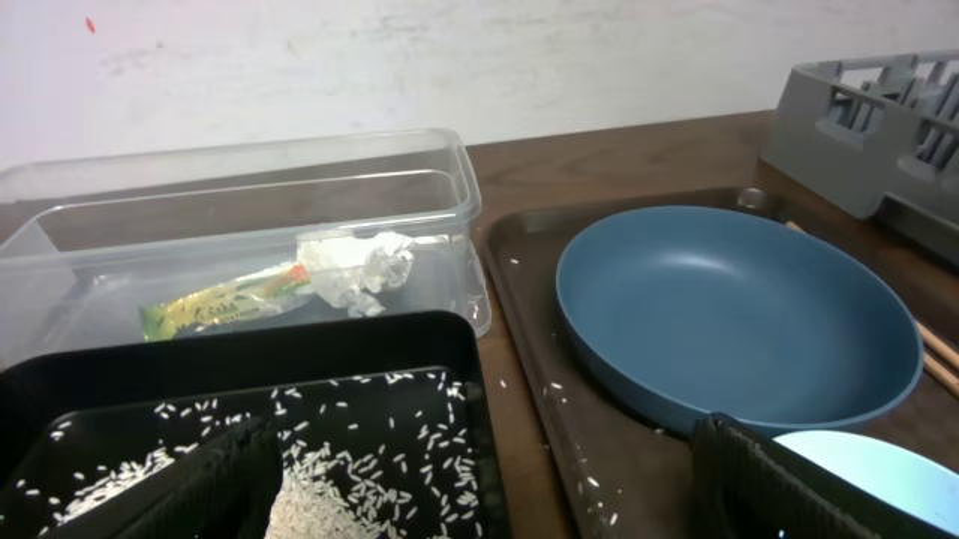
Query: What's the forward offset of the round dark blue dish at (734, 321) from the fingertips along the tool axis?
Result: Approx. 21.7 centimeters.
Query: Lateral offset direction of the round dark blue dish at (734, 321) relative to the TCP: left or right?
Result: Pretty sure it's right.
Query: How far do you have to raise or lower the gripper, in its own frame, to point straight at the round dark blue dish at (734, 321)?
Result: Go 10.8 centimeters down.
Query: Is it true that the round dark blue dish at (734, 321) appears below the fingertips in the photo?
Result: No.
